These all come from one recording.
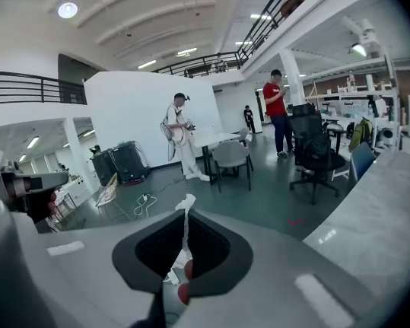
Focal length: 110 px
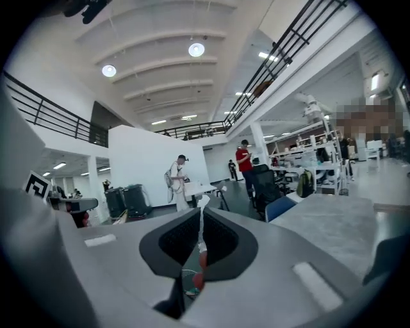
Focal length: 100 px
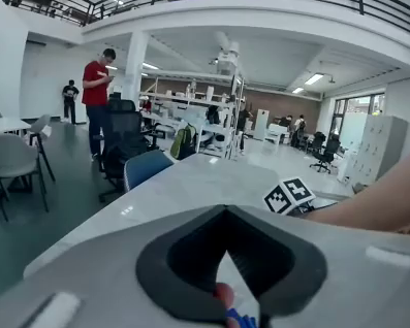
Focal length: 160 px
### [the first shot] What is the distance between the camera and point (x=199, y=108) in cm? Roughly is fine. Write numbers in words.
two hundred seventy-six centimetres

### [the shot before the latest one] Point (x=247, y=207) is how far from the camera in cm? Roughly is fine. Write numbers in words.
two hundred twenty-one centimetres

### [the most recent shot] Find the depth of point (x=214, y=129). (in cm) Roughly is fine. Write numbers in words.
two hundred thirty-five centimetres

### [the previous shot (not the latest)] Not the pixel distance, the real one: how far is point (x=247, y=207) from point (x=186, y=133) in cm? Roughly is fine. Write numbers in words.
four hundred sixty centimetres

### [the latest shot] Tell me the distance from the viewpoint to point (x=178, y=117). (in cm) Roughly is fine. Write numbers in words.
two hundred forty-six centimetres

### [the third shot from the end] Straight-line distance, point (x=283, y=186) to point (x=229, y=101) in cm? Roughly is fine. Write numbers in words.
four hundred sixty-five centimetres

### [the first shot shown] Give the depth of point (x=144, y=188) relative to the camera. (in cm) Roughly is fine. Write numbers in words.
two hundred twenty-nine centimetres

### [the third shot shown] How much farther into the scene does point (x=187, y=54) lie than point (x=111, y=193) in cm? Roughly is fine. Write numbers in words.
two hundred thirty centimetres

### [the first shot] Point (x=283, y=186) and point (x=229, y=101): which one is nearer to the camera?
point (x=283, y=186)

